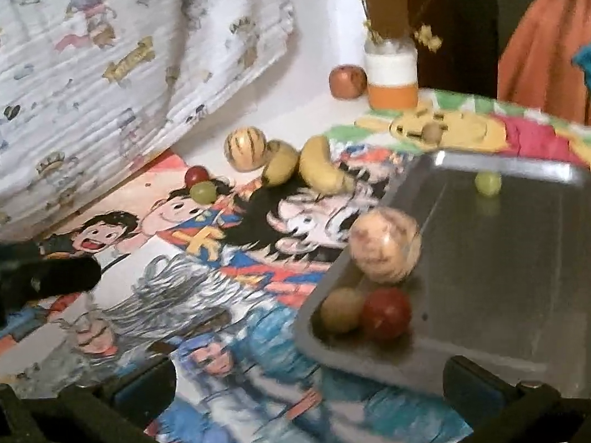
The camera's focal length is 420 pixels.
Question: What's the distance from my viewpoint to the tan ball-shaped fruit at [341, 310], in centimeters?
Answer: 26.3 centimeters or so.

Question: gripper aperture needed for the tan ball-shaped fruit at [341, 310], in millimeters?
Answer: About 27 millimeters.

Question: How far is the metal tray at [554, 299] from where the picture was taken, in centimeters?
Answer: 25.4 centimeters or so.

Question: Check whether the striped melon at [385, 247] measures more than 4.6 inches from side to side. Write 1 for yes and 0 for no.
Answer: 0

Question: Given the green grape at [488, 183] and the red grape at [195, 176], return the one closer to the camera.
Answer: The nearer one is the green grape.

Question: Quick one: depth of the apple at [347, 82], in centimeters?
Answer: I'd estimate 65.4 centimeters.

